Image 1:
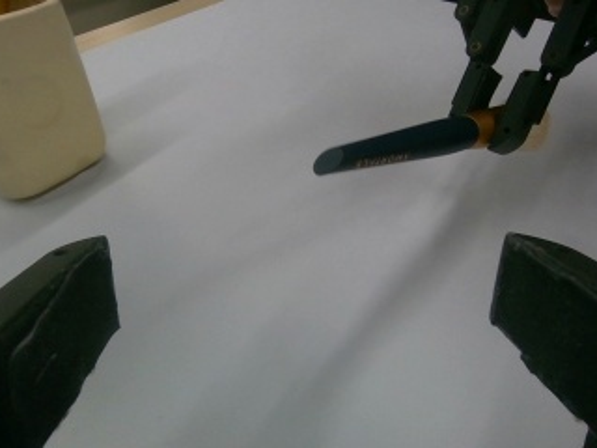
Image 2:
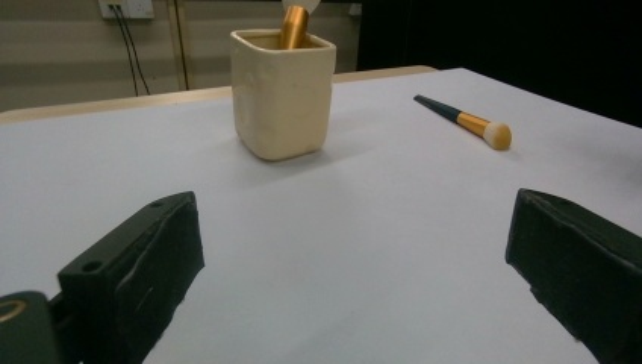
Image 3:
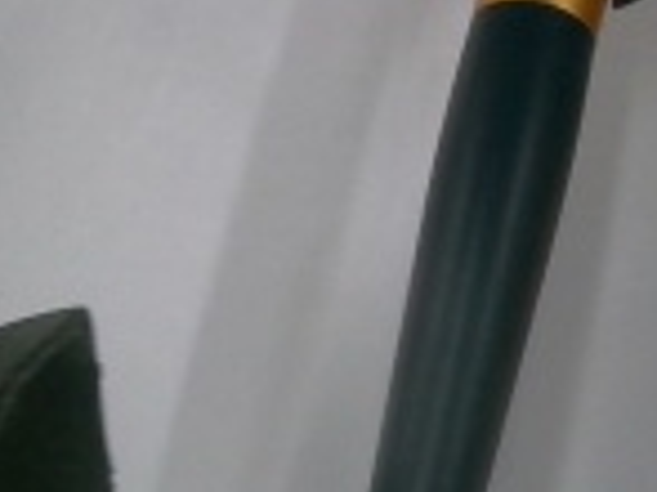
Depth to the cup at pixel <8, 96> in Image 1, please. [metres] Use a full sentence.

The cup at pixel <8, 96> in Image 1 has a depth from the camera of 0.208m.

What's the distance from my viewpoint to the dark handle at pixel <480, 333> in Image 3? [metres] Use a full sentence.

The dark handle at pixel <480, 333> in Image 3 sits 0.110m from the camera.

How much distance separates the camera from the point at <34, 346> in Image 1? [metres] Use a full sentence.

From the lens, the point at <34, 346> in Image 1 is about 0.061m away.

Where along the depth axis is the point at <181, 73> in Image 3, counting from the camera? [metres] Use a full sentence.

The point at <181, 73> in Image 3 is at a depth of 0.188m.

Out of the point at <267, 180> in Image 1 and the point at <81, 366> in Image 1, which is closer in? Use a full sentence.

The point at <267, 180> in Image 1 and the point at <81, 366> in Image 1 differ in depth, and the closer of them is the point at <81, 366> in Image 1.

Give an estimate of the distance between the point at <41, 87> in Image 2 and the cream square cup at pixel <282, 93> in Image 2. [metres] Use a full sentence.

The point at <41, 87> in Image 2 and the cream square cup at pixel <282, 93> in Image 2 sit about 1.310m from each other.

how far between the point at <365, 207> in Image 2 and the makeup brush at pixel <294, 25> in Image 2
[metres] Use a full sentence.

Taking depth into account, the point at <365, 207> in Image 2 and the makeup brush at pixel <294, 25> in Image 2 are 0.188m apart.

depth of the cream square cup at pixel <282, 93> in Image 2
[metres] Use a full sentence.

The cream square cup at pixel <282, 93> in Image 2 lies at roughly 0.287m from the camera.

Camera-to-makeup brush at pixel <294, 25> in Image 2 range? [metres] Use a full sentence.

The makeup brush at pixel <294, 25> in Image 2 is at a depth of 0.318m.

